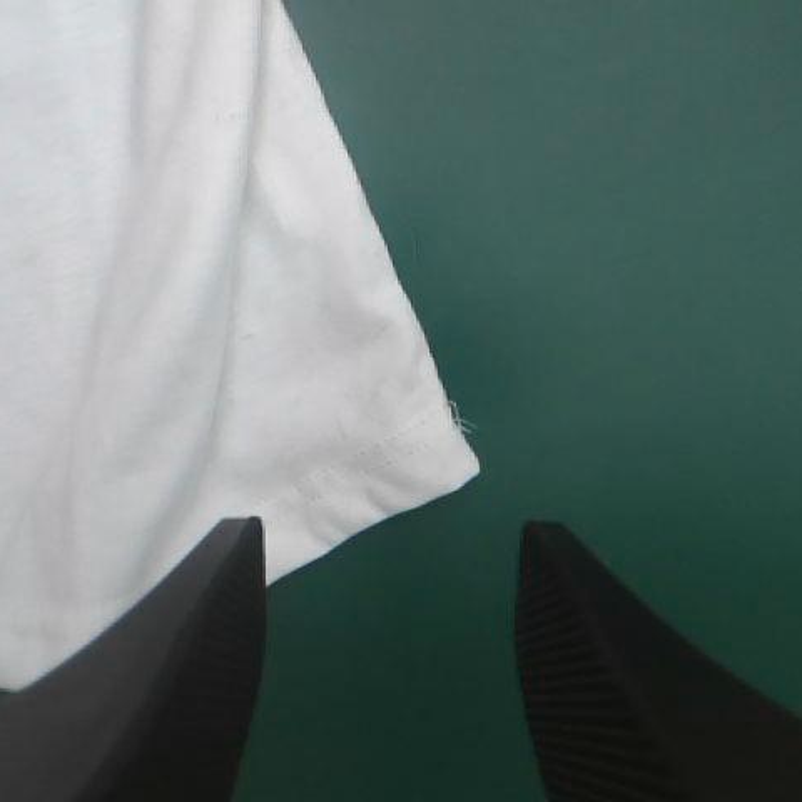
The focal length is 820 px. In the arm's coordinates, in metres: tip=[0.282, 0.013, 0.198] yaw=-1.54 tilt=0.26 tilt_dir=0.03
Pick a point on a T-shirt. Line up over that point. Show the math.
T-shirt: at (69, 301)
Going straight down, the gripper lands at: (386, 440)
Offset right in the image: about -0.086 m
Offset up in the image: about 0.037 m
Image right, in the arm's axes = (cos(yaw), sin(yaw)) = (cos(-1.54), sin(-1.54)) = (0.031, -1.000)
Image up, in the arm's axes = (-sin(yaw), cos(yaw)) = (1.000, 0.031)
Move = offset right * image right + offset up * image up = -0.086 * (0.031, -1.000) + 0.037 * (1.000, 0.031) = (0.034, 0.087) m
Target = tip + move = (0.282, 0.013) + (0.034, 0.087) = (0.316, 0.100) m
Length of the move = sqrt(0.034^2 + 0.087^2) = 0.093 m
Lined up before moving (within 0.02 m)? 0.093 >= 0.02, so no
